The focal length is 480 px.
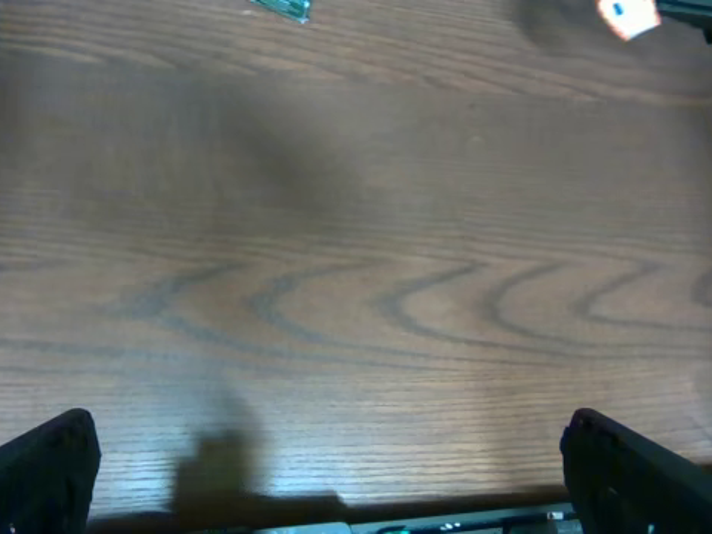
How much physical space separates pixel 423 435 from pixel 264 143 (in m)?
0.292

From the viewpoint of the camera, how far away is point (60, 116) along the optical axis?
393mm

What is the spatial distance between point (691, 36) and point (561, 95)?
0.690ft

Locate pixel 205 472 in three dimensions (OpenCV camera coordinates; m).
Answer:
(-0.118, 0.160, 0.366)

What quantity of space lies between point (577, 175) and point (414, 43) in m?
0.215

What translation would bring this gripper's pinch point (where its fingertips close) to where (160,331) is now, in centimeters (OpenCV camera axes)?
(-15.1, 1.8, 28.4)

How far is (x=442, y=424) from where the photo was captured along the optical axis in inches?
16.55

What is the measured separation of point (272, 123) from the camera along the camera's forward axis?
43.9cm

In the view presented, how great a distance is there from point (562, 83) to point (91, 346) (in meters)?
0.528

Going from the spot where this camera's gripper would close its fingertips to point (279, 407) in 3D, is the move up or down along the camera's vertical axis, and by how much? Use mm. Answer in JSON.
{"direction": "down", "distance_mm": 81}

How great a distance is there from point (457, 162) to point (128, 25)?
0.332 m

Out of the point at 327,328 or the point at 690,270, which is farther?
the point at 690,270

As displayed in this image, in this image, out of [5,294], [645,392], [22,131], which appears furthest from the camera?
[645,392]

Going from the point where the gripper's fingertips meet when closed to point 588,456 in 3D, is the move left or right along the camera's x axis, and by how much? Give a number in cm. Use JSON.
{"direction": "right", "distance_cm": 4.8}

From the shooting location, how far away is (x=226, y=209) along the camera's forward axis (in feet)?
1.351

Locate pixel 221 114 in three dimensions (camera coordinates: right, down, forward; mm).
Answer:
(-122, -137, 428)

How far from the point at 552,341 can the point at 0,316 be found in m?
0.471

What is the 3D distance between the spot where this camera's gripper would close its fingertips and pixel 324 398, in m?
0.315

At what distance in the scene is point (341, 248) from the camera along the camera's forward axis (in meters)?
0.431

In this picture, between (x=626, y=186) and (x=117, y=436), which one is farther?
(x=626, y=186)

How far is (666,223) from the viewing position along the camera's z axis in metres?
0.524

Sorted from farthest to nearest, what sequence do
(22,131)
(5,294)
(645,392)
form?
1. (645,392)
2. (22,131)
3. (5,294)

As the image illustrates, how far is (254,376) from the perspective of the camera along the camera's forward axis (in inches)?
15.34

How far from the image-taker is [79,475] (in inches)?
3.49

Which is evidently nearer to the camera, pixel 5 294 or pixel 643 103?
pixel 5 294

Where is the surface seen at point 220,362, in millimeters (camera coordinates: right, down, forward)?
(-111, 78, 385)

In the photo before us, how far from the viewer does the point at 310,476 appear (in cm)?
38.5
